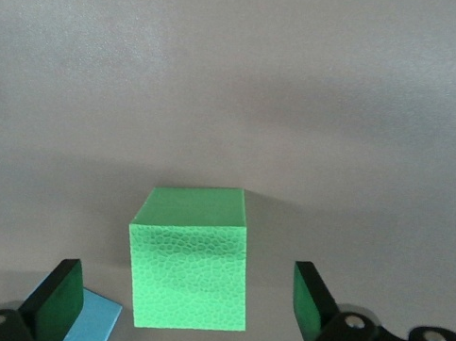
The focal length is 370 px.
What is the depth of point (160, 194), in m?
0.234
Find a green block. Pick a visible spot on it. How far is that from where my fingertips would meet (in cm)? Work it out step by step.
Where the fingertips would meet: at (187, 282), depth ≈ 16.4 cm
Green block: at (187, 232), depth ≈ 18.6 cm
Ahead = object depth − fingertip depth = 18.6 − 16.4 = 2.2 cm
Right of the fingertips ≈ -0.1 cm
Down from the fingertips ≈ -1.8 cm
Total distance = √(ahead² + right² + down²) = √(2.2² + (-0.1)² + (-1.8)²) = 2.8 cm
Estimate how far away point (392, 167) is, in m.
0.235
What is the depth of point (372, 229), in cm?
24.4
